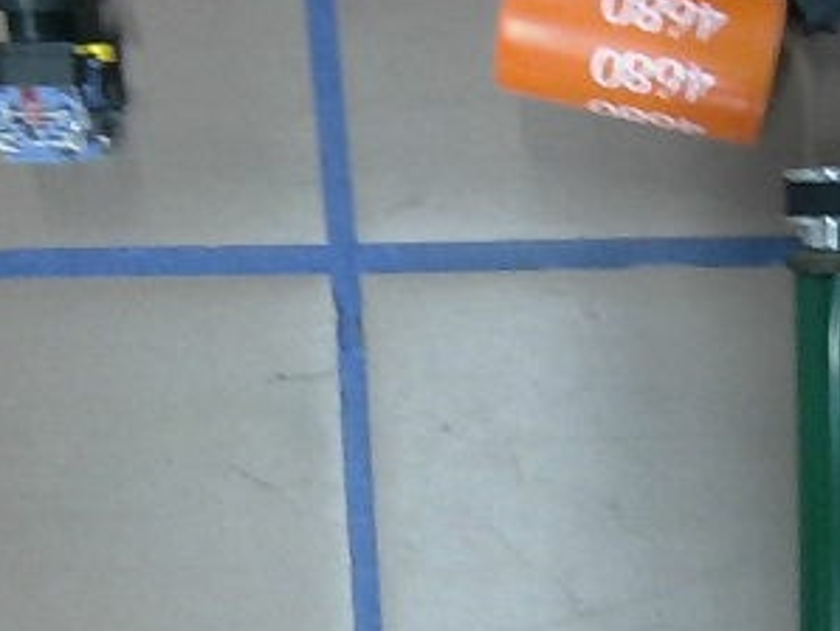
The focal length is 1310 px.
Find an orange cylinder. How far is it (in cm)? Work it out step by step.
Location: (621, 38)
Edges: (503, 12), (776, 70)
Apparent span = √((776 − 503)² + (70 − 12)²) = 279 px
Actual span ≈ 8.0 cm
Depth = focal length × actual span ÷ apparent span = 1310 × 8.0 ÷ 279 = 37.6 cm
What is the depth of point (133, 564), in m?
0.464
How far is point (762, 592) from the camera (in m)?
0.449
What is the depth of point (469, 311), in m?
0.439
